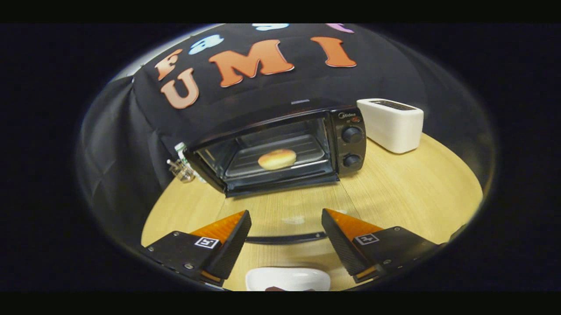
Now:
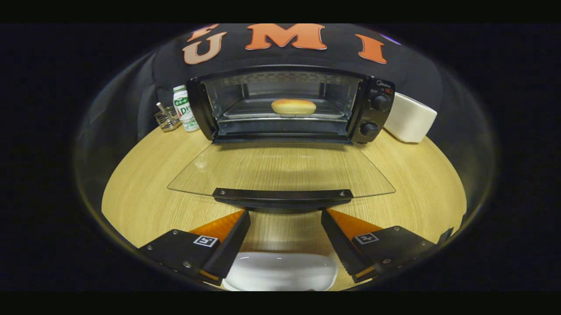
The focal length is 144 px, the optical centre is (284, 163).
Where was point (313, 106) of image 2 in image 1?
[293, 157]
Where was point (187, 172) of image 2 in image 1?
[210, 222]
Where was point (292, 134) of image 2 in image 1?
[284, 181]
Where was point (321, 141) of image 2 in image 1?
[310, 181]
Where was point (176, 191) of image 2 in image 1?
hidden
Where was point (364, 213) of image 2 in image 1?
hidden
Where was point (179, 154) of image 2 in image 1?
[200, 206]
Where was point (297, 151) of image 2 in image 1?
[293, 193]
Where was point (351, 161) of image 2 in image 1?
[342, 193]
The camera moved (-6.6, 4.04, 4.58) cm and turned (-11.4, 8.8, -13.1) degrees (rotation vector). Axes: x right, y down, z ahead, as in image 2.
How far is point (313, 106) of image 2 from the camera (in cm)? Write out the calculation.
Match in image 1: (293, 157)
Lens distortion: too large to triangulate
Depth by eye ≈ 22.7 cm
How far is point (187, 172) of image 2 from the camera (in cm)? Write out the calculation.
Match in image 1: (210, 222)
Lens distortion: too large to triangulate
Depth by eye ≈ 25.7 cm
